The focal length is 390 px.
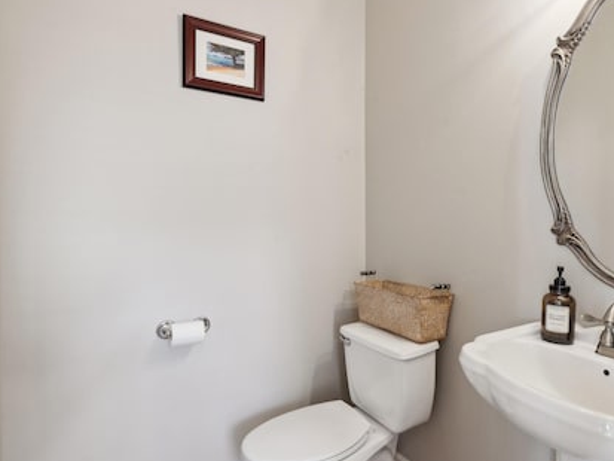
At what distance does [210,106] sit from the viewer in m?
1.62

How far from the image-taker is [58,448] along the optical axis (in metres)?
1.45

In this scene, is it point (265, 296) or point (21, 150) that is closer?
point (21, 150)

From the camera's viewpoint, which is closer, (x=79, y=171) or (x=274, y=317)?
(x=79, y=171)

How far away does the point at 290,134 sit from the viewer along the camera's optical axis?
5.85ft

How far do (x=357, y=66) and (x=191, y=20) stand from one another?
79 cm

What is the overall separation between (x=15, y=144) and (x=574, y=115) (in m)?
1.72

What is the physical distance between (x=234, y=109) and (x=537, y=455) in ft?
5.44

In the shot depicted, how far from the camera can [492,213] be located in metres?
1.30

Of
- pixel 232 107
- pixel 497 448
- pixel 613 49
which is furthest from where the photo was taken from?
pixel 232 107

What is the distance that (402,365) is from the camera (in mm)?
1421

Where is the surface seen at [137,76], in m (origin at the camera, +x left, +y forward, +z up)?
(0.60, 1.51, 0.56)

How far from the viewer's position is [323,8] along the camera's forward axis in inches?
72.6

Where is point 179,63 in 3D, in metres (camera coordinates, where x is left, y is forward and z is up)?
(0.48, 1.57, 0.64)

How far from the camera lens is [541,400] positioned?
2.39 feet

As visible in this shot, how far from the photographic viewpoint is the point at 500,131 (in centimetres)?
127

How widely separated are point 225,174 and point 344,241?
0.65 metres

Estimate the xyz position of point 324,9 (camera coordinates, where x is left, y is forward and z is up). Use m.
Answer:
(-0.09, 1.85, 1.04)

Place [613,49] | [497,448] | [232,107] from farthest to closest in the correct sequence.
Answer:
[232,107] → [497,448] → [613,49]

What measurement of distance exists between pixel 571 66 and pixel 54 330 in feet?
6.05

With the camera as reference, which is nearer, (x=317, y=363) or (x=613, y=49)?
(x=613, y=49)

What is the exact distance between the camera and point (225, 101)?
1648 millimetres

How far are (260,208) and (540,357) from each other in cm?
119
